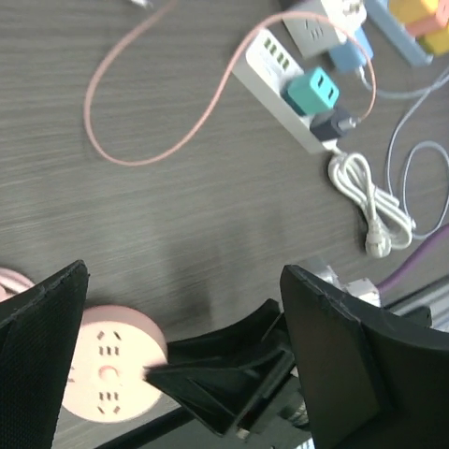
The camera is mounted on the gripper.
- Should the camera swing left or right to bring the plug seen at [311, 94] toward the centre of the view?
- Right
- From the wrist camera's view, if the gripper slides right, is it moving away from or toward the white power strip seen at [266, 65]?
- Toward
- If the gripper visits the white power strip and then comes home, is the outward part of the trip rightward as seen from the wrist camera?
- Yes
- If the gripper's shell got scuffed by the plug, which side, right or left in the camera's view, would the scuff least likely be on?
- Left
